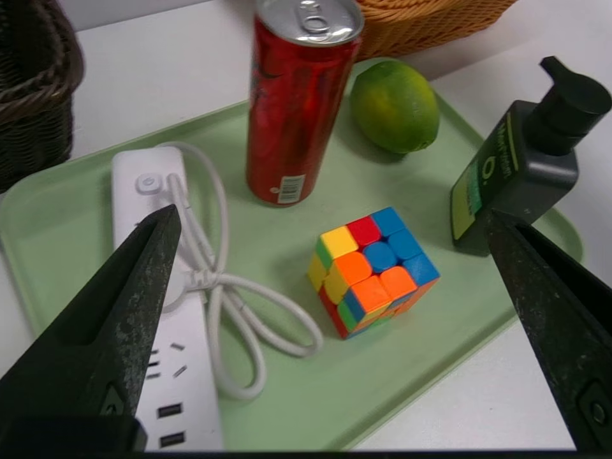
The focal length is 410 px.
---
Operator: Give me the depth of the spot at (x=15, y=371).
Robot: approx. 66 mm
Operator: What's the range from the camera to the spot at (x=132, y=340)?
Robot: approx. 85 mm
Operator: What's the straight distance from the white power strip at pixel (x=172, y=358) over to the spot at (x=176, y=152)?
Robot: approx. 148 mm
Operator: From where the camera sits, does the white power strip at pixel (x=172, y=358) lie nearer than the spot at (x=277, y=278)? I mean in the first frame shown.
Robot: yep
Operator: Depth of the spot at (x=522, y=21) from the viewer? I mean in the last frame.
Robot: approx. 517 mm
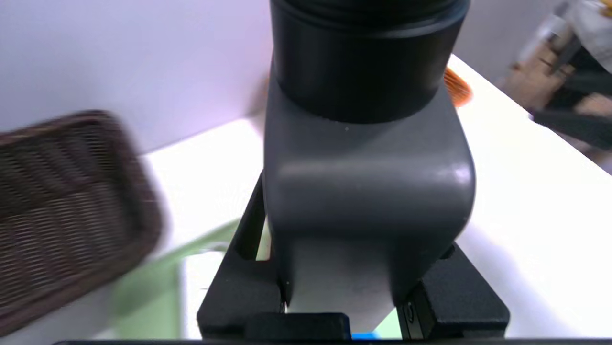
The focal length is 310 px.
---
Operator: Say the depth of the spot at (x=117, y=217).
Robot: approx. 393 mm
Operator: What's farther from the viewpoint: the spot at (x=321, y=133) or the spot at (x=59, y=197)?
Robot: the spot at (x=59, y=197)
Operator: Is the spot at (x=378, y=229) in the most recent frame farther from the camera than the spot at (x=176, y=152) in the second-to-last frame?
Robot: nope
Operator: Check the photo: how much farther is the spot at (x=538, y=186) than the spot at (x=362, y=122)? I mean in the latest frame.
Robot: approx. 432 mm
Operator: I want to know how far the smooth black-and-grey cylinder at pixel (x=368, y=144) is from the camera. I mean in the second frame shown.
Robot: approx. 78 mm
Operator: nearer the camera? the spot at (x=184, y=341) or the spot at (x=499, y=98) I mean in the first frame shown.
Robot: the spot at (x=184, y=341)
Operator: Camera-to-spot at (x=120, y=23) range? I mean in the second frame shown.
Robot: approx. 315 mm
